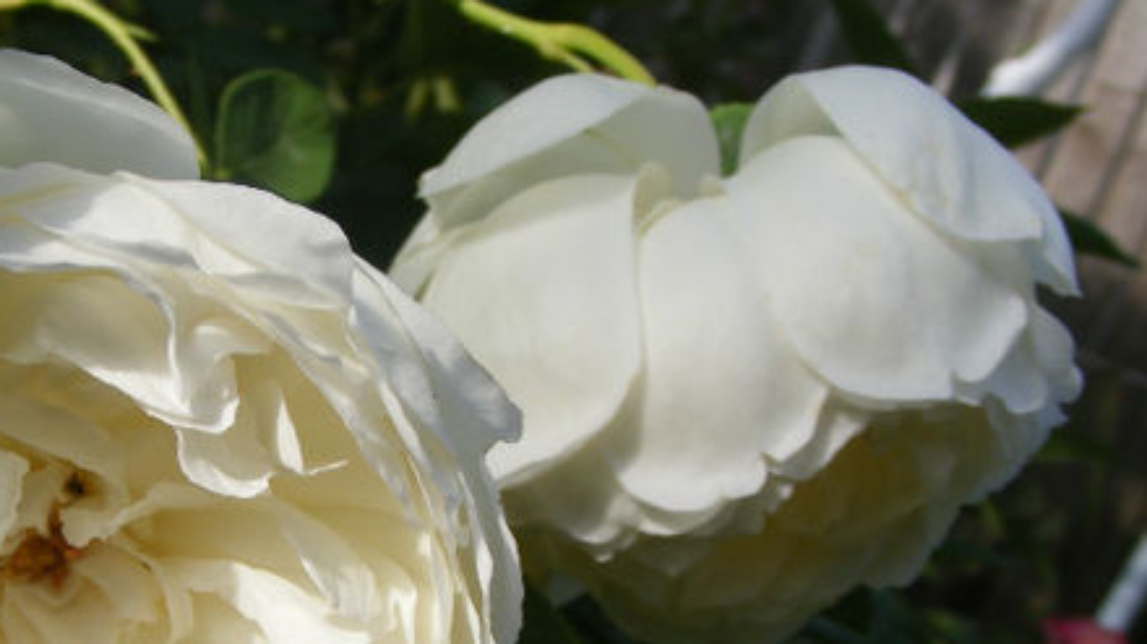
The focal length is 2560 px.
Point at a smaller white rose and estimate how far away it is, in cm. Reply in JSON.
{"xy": [746, 337], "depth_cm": 28.7}
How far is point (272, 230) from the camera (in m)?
0.239
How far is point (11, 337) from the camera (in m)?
0.261
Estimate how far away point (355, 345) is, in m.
0.239
